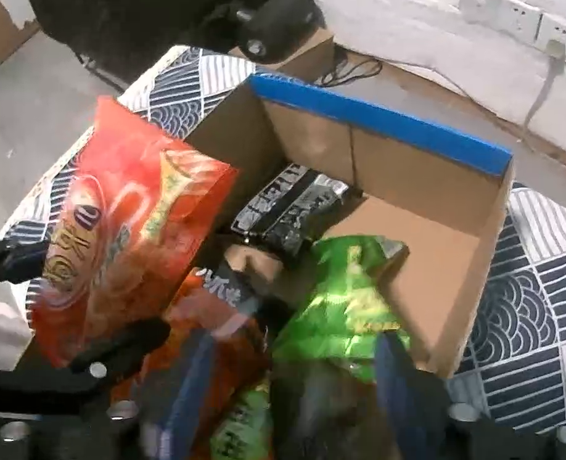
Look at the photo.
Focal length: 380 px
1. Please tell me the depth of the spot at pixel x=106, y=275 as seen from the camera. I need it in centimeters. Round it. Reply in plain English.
The camera is separated from the spot at pixel x=106, y=275 by 15 cm.
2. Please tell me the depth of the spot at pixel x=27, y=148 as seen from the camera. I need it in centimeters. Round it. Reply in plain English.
The camera is separated from the spot at pixel x=27, y=148 by 121 cm.
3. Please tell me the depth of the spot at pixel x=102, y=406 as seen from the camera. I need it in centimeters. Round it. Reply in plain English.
The camera is separated from the spot at pixel x=102, y=406 by 12 cm.
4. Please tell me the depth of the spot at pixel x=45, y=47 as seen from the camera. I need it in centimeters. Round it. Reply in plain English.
The camera is separated from the spot at pixel x=45, y=47 by 167 cm.
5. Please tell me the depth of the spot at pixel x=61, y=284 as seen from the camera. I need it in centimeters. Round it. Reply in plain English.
The camera is separated from the spot at pixel x=61, y=284 by 15 cm.
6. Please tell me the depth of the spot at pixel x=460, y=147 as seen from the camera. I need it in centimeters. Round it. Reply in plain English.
The camera is separated from the spot at pixel x=460, y=147 by 23 cm.
